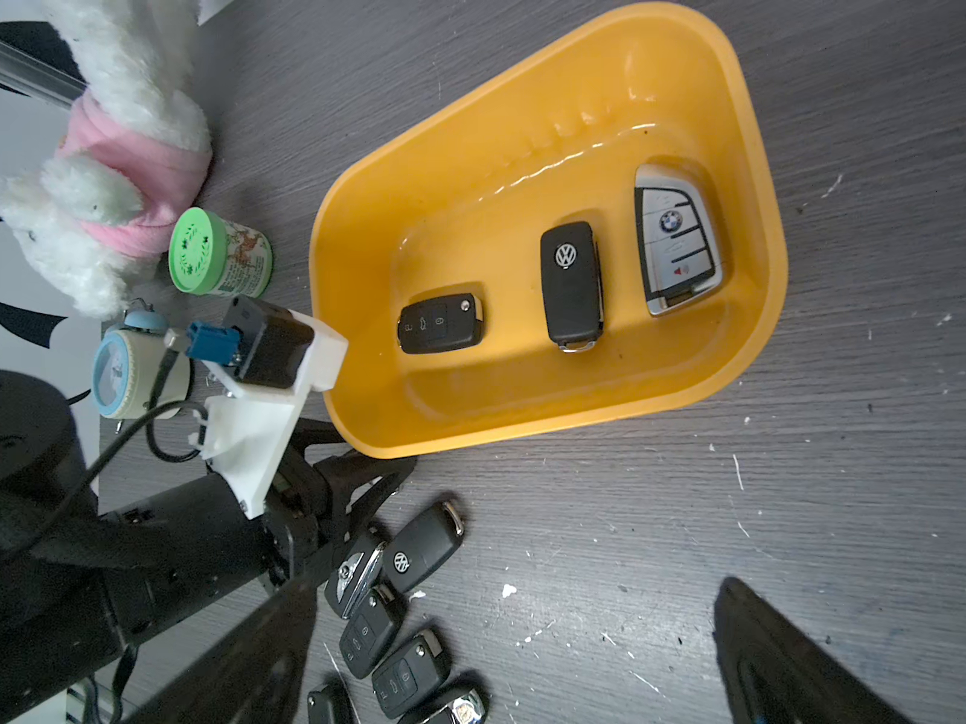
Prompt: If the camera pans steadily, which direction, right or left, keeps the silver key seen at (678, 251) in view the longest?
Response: Right.

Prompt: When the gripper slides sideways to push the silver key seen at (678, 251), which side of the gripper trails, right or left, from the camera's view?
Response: Left.

